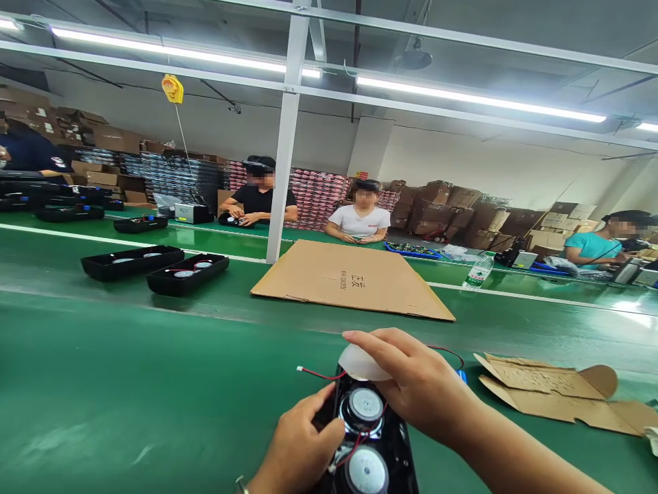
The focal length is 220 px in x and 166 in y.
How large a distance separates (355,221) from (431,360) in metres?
1.454

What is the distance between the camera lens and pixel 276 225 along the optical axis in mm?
815

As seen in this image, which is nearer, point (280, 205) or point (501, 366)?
point (501, 366)

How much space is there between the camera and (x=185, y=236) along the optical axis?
1.451m

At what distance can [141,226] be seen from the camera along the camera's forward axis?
1187mm

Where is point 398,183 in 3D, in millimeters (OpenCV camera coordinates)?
(1814, -2160, 5525)

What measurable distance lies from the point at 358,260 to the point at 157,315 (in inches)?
29.45

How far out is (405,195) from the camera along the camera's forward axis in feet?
17.416

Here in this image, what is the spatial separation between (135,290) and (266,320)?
412mm

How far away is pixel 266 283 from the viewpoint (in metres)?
0.694

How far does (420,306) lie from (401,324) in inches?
5.29

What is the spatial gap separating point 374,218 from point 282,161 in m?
0.937

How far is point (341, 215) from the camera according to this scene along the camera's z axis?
1.592 metres

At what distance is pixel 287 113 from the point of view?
2.176 ft

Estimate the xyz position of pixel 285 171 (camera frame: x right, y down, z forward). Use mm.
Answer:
(-147, -336, 736)

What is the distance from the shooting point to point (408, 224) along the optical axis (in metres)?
5.570

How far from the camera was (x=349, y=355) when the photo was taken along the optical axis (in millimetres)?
207

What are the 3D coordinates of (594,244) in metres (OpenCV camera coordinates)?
(2.457, -0.032, 1.893)

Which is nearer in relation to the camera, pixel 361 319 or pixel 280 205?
pixel 361 319

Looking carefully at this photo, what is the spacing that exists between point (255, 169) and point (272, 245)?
899mm

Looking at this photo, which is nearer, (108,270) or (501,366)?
(501,366)
